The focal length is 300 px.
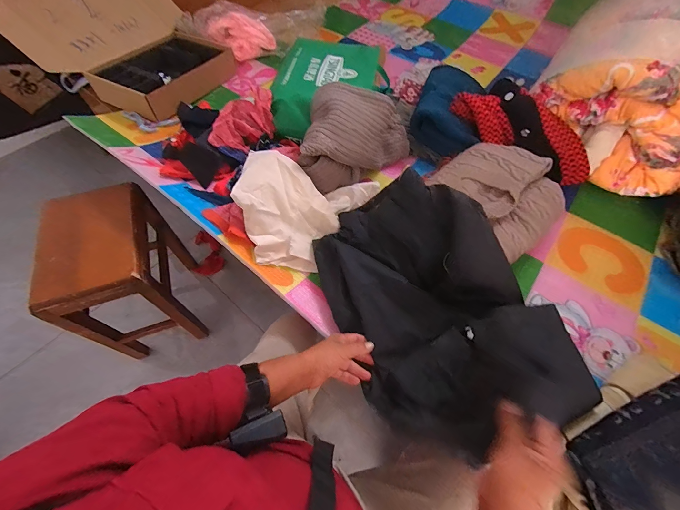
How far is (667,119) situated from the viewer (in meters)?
0.665

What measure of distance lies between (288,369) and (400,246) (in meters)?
0.331

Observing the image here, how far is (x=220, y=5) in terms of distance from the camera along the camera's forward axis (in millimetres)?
1051

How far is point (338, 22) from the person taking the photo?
129.2 centimetres

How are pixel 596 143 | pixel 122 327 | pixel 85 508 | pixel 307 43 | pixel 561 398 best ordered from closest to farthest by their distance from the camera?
1. pixel 85 508
2. pixel 561 398
3. pixel 596 143
4. pixel 307 43
5. pixel 122 327

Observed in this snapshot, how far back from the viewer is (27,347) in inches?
42.47

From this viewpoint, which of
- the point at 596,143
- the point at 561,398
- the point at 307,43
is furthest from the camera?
the point at 307,43

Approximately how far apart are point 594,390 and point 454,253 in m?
0.311

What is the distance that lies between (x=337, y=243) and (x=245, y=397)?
32.1 centimetres

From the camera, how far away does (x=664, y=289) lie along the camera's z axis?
67.2 centimetres

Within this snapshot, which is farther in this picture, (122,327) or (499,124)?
(122,327)

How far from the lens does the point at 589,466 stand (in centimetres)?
42.3

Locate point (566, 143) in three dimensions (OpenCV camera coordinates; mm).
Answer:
(581, -286, 768)

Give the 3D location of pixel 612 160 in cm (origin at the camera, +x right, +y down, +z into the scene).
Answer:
(70.3, -24.5, 77.4)

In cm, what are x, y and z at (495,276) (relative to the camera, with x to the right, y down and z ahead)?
(27.6, 3.7, 53.0)

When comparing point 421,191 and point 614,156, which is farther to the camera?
point 614,156

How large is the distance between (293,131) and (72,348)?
1.117 meters

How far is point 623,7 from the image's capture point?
2.575 ft

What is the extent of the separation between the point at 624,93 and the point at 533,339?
647 mm

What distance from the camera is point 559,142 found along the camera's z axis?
765 mm

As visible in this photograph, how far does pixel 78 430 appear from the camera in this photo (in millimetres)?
269

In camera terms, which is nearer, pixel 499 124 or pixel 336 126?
pixel 336 126

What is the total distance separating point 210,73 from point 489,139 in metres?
0.905
